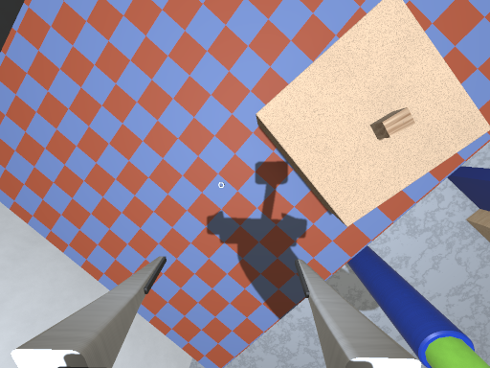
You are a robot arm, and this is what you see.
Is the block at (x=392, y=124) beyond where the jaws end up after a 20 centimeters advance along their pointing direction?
nope
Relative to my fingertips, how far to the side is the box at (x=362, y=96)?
Roughly 13.8 centimeters to the right for the box at (x=362, y=96).
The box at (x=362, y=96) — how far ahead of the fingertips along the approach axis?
12.4 centimeters.
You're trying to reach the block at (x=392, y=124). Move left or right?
right
